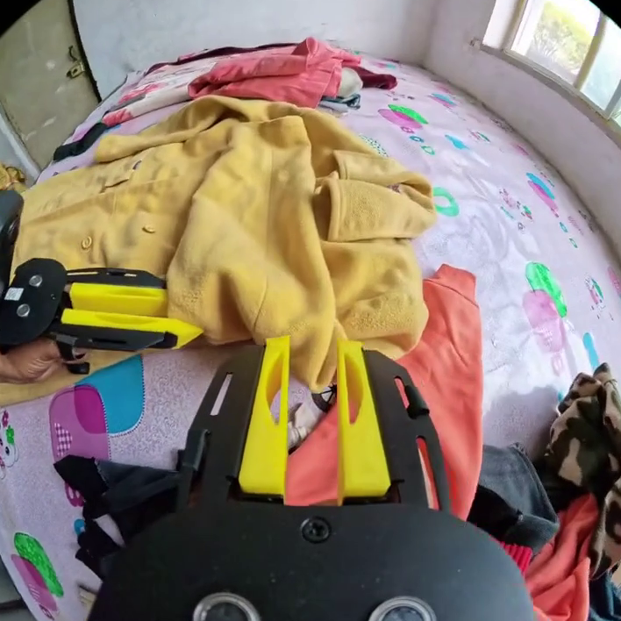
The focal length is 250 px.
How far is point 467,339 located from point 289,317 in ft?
0.829

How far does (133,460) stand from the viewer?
234 millimetres

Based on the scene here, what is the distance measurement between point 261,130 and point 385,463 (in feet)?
1.814

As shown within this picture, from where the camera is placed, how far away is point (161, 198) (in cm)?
36.9

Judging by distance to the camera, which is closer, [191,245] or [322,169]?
[191,245]

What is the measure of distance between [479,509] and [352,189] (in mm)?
397

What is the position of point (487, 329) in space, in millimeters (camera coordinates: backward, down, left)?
(-352, 25, -298)

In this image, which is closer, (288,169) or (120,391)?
(120,391)

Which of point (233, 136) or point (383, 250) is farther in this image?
point (233, 136)

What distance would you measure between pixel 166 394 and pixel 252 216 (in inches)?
10.89

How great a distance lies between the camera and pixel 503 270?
41.5cm

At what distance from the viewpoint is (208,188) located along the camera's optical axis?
0.364 meters

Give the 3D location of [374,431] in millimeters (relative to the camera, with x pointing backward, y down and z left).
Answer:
(-69, 37, -20)

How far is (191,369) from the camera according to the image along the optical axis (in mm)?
293

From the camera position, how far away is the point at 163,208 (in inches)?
14.27

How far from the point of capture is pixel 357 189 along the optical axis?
0.307 meters

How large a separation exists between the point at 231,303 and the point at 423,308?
0.726 ft

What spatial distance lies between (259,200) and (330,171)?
0.486 ft

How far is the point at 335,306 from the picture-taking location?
265 mm

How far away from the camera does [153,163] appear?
409 millimetres

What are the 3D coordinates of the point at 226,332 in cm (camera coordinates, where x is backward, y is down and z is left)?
(-26.1, 2.4, 9.2)
